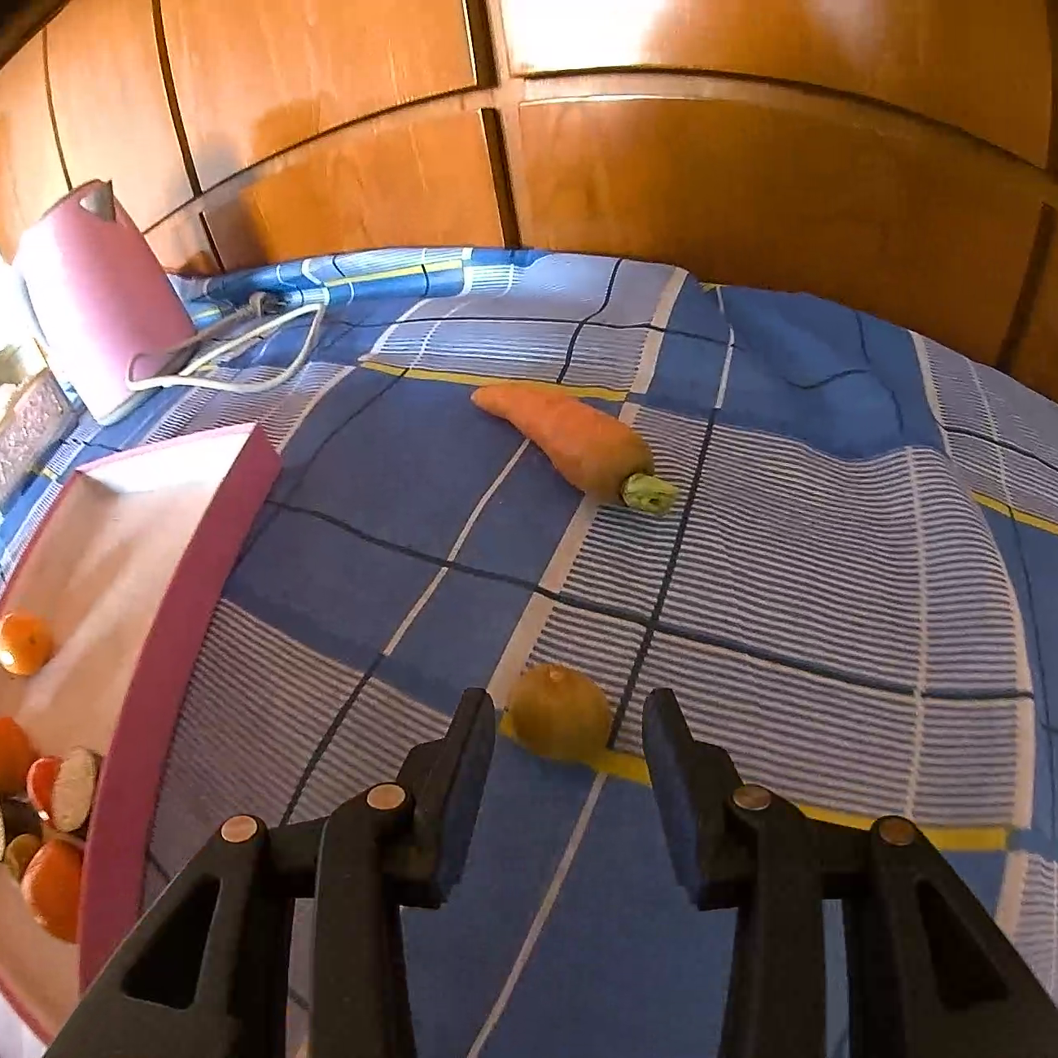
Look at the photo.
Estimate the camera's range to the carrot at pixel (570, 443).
about 7.2 in

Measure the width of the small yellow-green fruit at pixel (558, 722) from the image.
about 1.1 in

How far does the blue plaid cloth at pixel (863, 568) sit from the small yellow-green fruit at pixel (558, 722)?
about 4.8 in

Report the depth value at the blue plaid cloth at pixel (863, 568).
about 6.2 in

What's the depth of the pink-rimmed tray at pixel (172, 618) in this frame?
about 5.5 in

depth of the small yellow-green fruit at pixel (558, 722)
about 4.8 in

